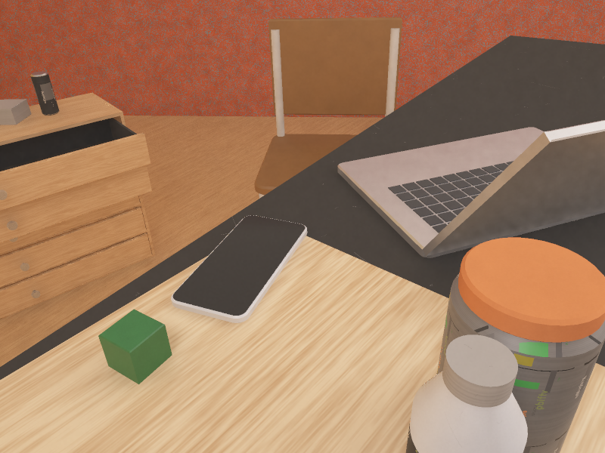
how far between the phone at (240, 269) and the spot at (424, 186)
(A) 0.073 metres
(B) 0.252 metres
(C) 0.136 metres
B
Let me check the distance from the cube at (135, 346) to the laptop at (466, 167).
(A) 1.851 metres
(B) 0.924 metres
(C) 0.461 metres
C
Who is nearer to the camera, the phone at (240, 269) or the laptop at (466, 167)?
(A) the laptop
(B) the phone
B
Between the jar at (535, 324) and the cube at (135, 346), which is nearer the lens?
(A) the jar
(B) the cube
A
